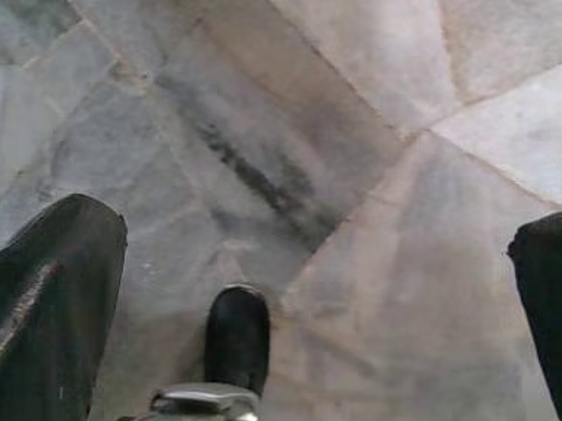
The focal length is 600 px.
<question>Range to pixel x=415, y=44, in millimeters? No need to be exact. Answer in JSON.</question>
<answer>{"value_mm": 666}</answer>
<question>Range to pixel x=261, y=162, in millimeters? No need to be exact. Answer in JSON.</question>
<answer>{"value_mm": 663}</answer>
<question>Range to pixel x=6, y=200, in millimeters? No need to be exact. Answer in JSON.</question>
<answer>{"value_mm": 664}</answer>
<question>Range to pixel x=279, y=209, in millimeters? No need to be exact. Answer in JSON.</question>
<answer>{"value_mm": 663}</answer>
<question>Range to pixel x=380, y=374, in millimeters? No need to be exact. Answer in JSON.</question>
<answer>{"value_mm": 663}</answer>
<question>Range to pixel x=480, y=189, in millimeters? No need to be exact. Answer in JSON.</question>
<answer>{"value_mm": 664}</answer>
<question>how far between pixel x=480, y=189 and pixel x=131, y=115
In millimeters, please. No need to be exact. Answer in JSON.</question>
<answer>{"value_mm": 397}</answer>
